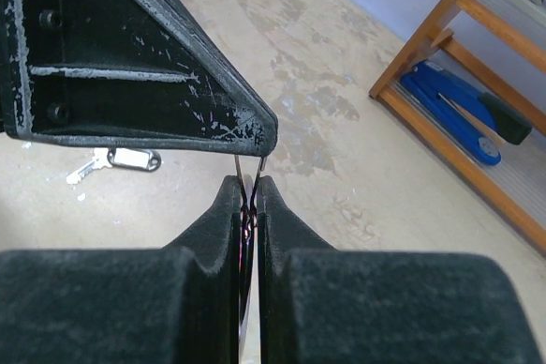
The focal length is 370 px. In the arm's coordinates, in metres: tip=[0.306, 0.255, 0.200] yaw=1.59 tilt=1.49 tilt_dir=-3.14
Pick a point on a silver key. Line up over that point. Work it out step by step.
Silver key: at (99, 160)
Where the gripper would land: (249, 183)
Offset right in the picture ≈ -0.100 m
Offset up in the picture ≈ 0.104 m
Picture right, in the arm's axes = (cos(yaw), sin(yaw)) = (cos(1.59), sin(1.59)) = (-0.019, 1.000)
Picture up, in the arm's axes = (-sin(yaw), cos(yaw)) = (-1.000, -0.019)
Move = offset right * picture right + offset up * picture up = -0.100 * (-0.019, 1.000) + 0.104 * (-1.000, -0.019) = (-0.102, -0.102) m
New position = tip + move = (0.306, 0.255) + (-0.102, -0.102) = (0.204, 0.153) m
Length of the move = sqrt((-0.102)^2 + (-0.102)^2) = 0.144 m
Lined up before the move (within 0.02 m)? 0.144 >= 0.02, so no
